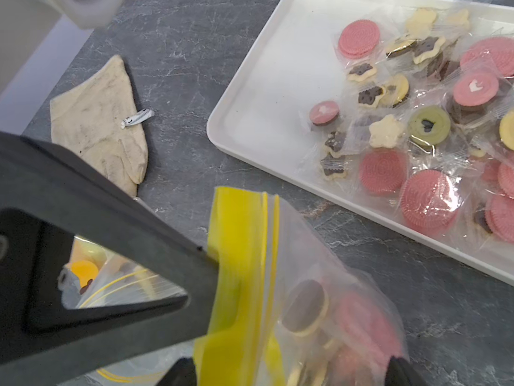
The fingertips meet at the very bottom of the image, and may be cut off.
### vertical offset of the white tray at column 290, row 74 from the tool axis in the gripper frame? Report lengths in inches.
Move 1.7 in up.

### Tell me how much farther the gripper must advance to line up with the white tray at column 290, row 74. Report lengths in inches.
12.9 in from the fingertips.

